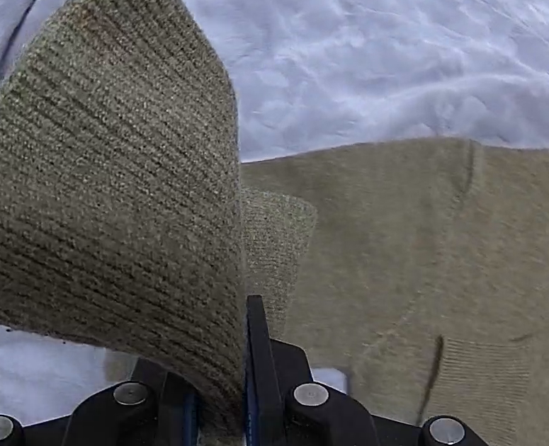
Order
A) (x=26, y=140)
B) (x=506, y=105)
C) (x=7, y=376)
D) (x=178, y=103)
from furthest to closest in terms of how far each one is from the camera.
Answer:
(x=506, y=105) > (x=7, y=376) > (x=178, y=103) > (x=26, y=140)

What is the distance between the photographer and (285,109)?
0.31m

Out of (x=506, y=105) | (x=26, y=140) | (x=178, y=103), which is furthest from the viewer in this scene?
(x=506, y=105)

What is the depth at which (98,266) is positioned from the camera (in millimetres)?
61

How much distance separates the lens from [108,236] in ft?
0.21

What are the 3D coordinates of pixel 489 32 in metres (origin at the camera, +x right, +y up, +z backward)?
(0.200, 0.166, -0.334)

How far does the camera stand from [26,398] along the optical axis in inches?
9.87

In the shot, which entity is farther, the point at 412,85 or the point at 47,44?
the point at 412,85

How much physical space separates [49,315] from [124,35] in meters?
0.05

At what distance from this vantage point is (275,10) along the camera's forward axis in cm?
33.7

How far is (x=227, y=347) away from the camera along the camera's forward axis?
0.08m

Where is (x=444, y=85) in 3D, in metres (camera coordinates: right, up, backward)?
(0.135, 0.104, -0.311)

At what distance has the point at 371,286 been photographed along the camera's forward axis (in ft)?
0.90

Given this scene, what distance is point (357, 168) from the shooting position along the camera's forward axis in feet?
0.94

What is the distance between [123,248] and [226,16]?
30.4 centimetres

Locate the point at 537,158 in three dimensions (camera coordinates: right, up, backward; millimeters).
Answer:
(208, 46, -295)

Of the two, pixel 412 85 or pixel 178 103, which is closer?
pixel 178 103

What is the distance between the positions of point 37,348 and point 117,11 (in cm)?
27.0

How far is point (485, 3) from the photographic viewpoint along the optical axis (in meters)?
0.34

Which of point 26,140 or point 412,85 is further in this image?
point 412,85

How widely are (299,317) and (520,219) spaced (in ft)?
0.58

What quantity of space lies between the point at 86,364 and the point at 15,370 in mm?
57

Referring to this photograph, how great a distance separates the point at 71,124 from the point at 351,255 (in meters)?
0.24
